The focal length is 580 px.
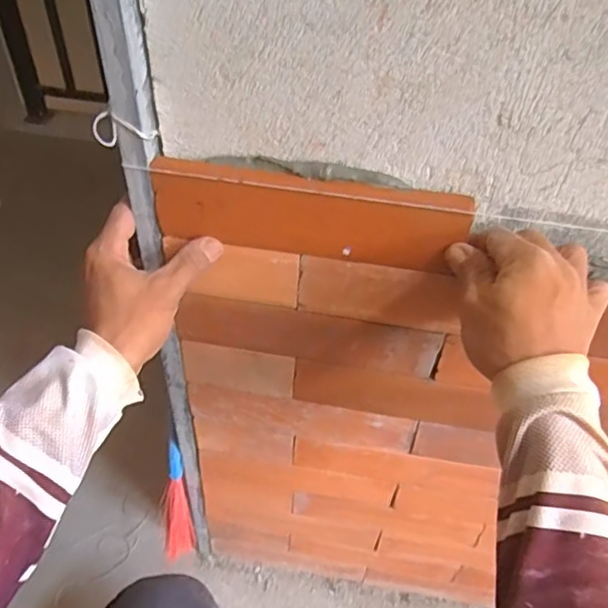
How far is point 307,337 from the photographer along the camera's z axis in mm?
514

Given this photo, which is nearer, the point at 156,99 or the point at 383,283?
the point at 156,99

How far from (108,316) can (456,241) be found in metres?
0.25

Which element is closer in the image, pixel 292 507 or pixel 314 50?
pixel 314 50

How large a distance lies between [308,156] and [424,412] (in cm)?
27.7

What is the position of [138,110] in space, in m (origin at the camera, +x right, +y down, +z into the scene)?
(-0.109, -0.128, 0.385)

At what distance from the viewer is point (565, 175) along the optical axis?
0.39 metres

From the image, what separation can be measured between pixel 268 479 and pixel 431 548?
0.784ft

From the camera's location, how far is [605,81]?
0.34 meters

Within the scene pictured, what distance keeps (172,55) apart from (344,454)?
0.43m

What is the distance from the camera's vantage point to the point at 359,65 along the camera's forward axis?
1.189 ft

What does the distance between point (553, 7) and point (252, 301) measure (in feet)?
0.95

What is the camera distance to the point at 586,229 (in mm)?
417

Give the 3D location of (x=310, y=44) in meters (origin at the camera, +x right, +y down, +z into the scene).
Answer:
(0.004, -0.160, 0.359)

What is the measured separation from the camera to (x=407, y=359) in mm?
504

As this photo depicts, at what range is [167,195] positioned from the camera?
42.6 centimetres

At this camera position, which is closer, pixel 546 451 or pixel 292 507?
pixel 546 451

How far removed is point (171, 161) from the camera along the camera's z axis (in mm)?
421

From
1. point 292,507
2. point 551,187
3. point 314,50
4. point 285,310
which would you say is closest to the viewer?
point 314,50

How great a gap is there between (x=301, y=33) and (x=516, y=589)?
0.34 meters

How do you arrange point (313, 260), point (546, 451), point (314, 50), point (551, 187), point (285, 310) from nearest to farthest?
point (546, 451), point (314, 50), point (551, 187), point (313, 260), point (285, 310)

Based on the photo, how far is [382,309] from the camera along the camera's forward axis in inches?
18.41

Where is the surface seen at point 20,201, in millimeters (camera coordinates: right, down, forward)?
(-723, -261, 1484)
